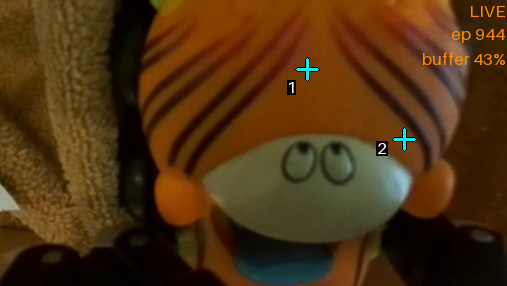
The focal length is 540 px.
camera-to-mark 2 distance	11.9 centimetres
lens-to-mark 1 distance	11.3 centimetres
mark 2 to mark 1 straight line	2.6 centimetres
